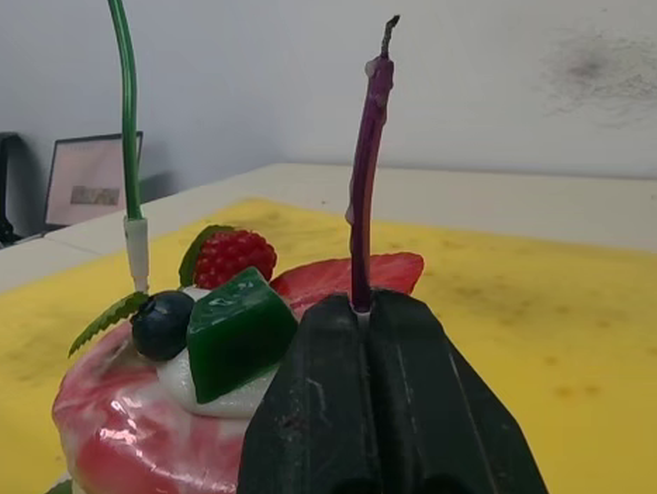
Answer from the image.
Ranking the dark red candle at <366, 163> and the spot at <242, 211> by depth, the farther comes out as the spot at <242, 211>.
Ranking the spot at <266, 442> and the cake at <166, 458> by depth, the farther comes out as the cake at <166, 458>.
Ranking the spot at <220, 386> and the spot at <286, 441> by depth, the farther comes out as the spot at <220, 386>.
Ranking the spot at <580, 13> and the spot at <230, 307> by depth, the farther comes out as the spot at <580, 13>.
